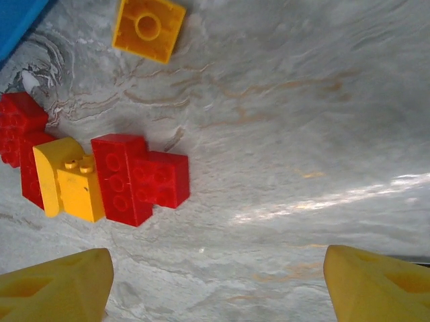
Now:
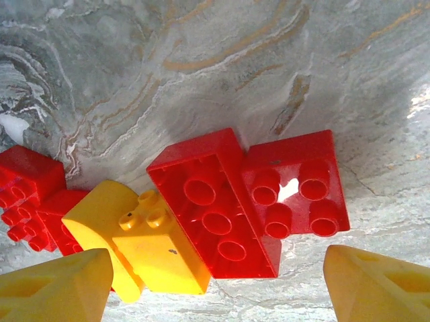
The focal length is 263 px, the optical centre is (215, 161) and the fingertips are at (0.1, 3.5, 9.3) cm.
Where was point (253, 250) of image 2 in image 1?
[130, 206]
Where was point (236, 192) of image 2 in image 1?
[129, 169]
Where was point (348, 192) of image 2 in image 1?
[190, 197]
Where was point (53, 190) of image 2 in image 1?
[35, 129]
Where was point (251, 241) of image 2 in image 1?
[130, 200]
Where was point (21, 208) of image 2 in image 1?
[9, 131]
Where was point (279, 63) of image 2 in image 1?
[174, 117]
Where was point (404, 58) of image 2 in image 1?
[221, 140]
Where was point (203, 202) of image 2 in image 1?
[113, 168]
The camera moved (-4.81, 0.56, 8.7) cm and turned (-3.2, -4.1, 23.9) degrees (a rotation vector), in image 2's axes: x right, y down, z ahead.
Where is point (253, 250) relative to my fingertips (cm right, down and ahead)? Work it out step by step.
In image 1: (130, 206)
Lens distortion: small
Corrected for the turn = (130, 206) rotated by (3.2, 4.1, -23.9) degrees = (172, 217)
Parallax in x = 172 − 253 = -81 px
Pixels from centre = 172 − 215 = -43 px
Depth = (focal length × move right − pixels from centre × move ahead) ÷ parallax = (263 × (-4.81) − (-43) × 8.7) ÷ (-81) = (-1265.03 − (-374.1)) ÷ (-81) = -890.93 ÷ (-81) = 11.0 cm
Right of the camera = (x − centre x) × depth ÷ focal length = (253 − 215) × 11.0 ÷ 263 = 1.6 cm
Down from the camera = (y − centre y) × depth ÷ focal length = (250 − 161) × 11.0 ÷ 263 = 3.7 cm
From the fingertips = (right, down, depth) − fingertips = (1.6, 3.7, 11.0) − (0.1, 3.5, 9.3) = (1.5, 0.2, 1.7) cm
If I closed now, would that point be between the fingertips? maybe
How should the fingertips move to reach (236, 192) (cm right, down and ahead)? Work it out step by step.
In image 1: (129, 169)
Lens distortion: small
Corrected for the turn = (129, 169) rotated by (3.2, 4.1, -23.9) degrees = (156, 184)
Parallax in x = 156 − 236 = -80 px
Pixels from centre = 156 − 215 = -59 px
Depth = (focal length × move right − pixels from centre × move ahead) ÷ parallax = (263 × (-4.81) − (-59) × 8.7) ÷ (-80) = (-1265.03 − (-513.3)) ÷ (-80) = -751.73 ÷ (-80) = 9.4 cm
Right of the camera = (x − centre x) × depth ÷ focal length = (236 − 215) × 9.4 ÷ 263 = 0.8 cm
Down from the camera = (y − centre y) × depth ÷ focal length = (192 − 161) × 9.4 ÷ 263 = 1.1 cm
From the fingertips = (right, down, depth) − fingertips = (0.8, 1.1, 9.4) − (0.1, 3.5, 9.3) = (0.7, -2.4, 0.1) cm
If I closed now, would that point be between the fingertips? no
